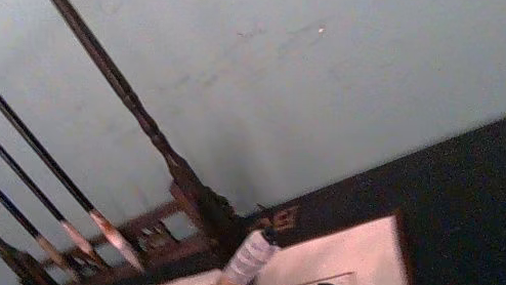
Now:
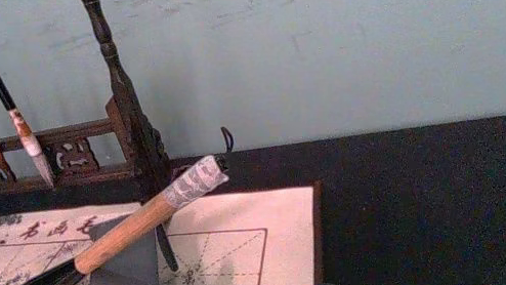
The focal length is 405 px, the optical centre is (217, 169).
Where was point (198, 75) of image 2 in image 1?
[250, 132]
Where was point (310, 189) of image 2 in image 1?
[390, 219]
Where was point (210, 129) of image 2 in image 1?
[276, 178]
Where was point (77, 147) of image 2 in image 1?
[154, 230]
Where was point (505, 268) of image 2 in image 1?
out of view
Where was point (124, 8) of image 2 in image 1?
[168, 93]
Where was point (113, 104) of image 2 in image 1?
[175, 186]
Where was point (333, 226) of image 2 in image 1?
[422, 255]
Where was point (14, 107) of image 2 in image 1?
[93, 208]
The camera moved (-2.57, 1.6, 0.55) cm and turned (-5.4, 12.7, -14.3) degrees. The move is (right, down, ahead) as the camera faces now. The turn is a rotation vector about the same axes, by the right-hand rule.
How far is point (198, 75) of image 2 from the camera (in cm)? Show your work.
Match in image 1: (250, 132)
Lens distortion: small
With the camera's turn undone = (250, 132) rotated by (5.4, -12.7, 14.3) degrees = (174, 91)
Disparity in x = 174 - 198 = -24 px
Pixels from centre = 174 - 217 = -43 px
Depth = (focal length * move right - pixels from centre * move ahead) / disparity = (405 * (-2.57) - (-43) * 0.55) / (-24) = (-1040.85 - (-23.65)) / (-24) = -1017.2 / (-24) = 42.4 cm
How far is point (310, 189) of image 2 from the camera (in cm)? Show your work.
Match in image 1: (390, 219)
Lens distortion: small
With the camera's turn undone = (390, 219) rotated by (5.4, -12.7, 14.3) degrees = (280, 206)
Disparity in x = 280 - 310 = -30 px
Pixels from centre = 280 - 217 = 63 px
Depth = (focal length * move right - pixels from centre * move ahead) / disparity = (405 * (-2.57) - 63 * 0.55) / (-30) = (-1040.85 - 34.65) / (-30) = -1075.5 / (-30) = 35.9 cm
